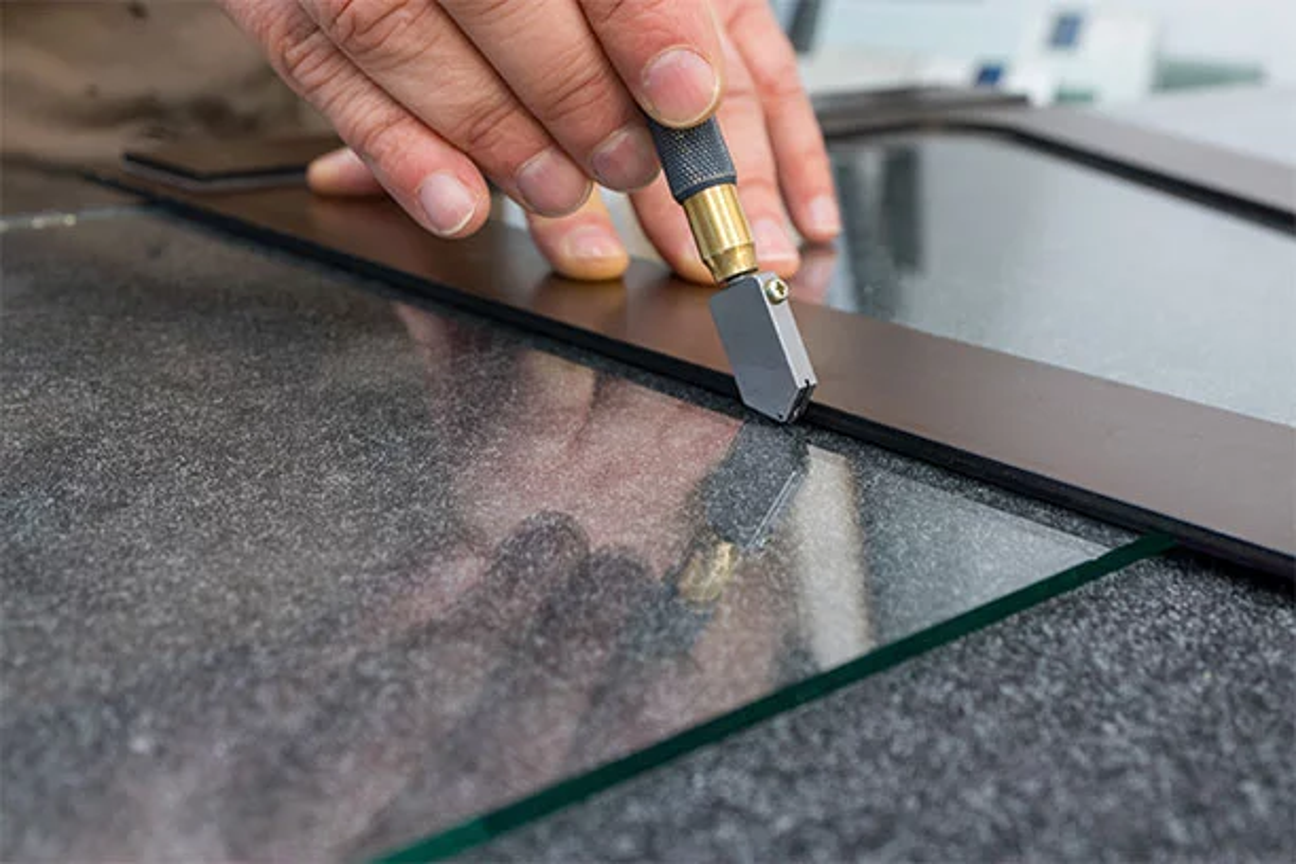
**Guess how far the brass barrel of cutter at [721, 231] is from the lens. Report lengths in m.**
0.302

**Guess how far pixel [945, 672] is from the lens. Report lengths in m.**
0.241

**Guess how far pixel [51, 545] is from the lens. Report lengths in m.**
0.257

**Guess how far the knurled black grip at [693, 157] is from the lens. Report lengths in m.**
0.307

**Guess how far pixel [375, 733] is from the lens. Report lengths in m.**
0.223

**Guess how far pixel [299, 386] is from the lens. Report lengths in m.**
0.312

